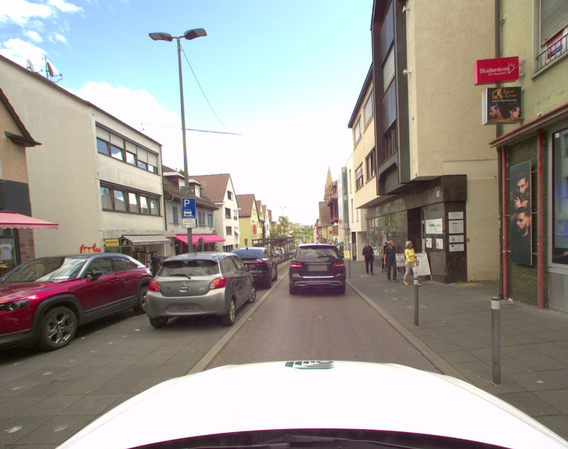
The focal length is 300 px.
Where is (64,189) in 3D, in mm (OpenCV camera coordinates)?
(-12855, -1952, 18789)

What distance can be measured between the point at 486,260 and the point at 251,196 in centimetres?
5933

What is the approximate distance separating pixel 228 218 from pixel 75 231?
26.8m

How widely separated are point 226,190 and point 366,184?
29297 mm

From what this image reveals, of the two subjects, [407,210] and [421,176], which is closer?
[421,176]

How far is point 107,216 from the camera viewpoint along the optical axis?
63.6ft

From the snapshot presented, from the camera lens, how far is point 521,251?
5.95 metres

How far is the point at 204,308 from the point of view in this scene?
563cm

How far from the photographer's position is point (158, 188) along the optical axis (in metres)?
25.8

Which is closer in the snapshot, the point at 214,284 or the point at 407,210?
the point at 214,284

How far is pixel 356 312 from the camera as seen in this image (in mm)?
6738

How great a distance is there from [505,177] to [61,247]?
22107mm

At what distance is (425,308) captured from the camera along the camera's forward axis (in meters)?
6.50

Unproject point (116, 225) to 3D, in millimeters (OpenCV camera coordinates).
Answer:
(-10736, 132, 20082)

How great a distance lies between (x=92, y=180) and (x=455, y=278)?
19720 mm

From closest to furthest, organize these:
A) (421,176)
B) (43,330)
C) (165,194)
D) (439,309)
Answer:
(43,330)
(439,309)
(421,176)
(165,194)

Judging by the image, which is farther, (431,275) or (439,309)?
(431,275)

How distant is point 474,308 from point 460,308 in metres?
0.31

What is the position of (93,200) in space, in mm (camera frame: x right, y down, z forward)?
(-11176, -1346, 18607)

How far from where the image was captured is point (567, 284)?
4964mm

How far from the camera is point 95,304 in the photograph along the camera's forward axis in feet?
19.4

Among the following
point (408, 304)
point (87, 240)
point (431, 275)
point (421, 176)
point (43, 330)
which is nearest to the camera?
point (43, 330)

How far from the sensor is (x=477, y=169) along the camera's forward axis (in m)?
9.81
